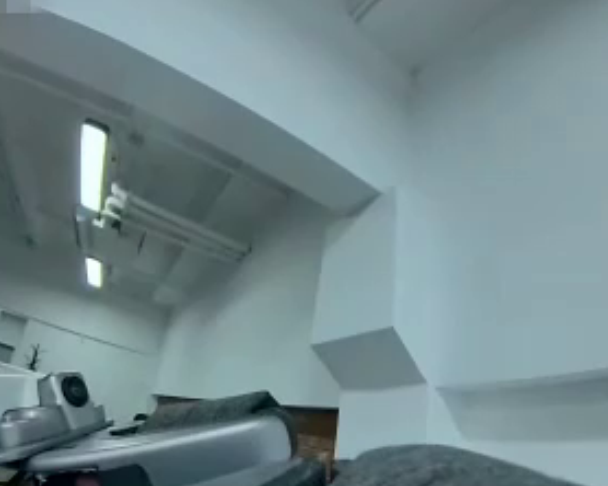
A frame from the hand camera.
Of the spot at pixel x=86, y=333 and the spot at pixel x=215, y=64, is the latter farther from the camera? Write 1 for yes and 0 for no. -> 0
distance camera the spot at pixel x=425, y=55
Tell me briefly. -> 5.6 ft or so.
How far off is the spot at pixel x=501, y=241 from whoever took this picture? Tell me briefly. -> 2.9 ft, roughly.
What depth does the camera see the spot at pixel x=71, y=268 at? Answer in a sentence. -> It's 18.2 ft away.
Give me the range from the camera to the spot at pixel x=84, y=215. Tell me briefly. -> Estimated at 10.3 ft.
